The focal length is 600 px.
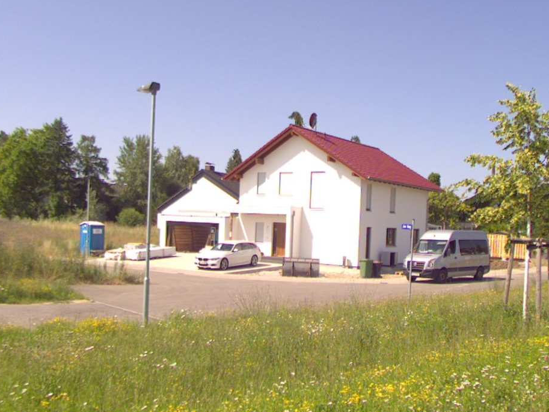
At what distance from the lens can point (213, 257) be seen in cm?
3172

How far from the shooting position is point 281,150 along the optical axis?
37.9 m

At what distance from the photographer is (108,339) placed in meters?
10.7

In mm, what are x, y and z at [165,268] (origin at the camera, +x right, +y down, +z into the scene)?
(-5825, 3243, 31821)

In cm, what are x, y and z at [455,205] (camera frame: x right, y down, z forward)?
(1599, -3, 5303)

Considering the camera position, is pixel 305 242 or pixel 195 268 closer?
pixel 195 268

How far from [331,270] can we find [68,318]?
22667 millimetres

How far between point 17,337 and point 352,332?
5727 millimetres

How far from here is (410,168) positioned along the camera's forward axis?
143 feet

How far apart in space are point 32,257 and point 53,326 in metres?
11.5

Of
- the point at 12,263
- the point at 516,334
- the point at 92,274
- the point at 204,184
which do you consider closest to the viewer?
the point at 516,334

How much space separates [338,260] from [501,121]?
24.4 meters

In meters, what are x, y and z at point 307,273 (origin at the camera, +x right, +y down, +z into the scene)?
(1.69, 3.28, 30.00)

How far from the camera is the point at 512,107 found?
33.5 ft

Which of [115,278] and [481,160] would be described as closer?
[481,160]

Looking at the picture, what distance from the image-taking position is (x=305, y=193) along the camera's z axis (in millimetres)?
36686

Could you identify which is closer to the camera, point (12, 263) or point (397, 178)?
point (12, 263)

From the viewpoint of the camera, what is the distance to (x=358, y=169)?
33.8 m

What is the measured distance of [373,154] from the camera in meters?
40.9

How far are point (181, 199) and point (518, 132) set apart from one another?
6791cm

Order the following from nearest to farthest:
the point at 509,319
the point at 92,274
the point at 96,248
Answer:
the point at 509,319
the point at 92,274
the point at 96,248

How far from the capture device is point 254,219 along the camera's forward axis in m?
38.9

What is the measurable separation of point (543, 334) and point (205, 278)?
19841 millimetres
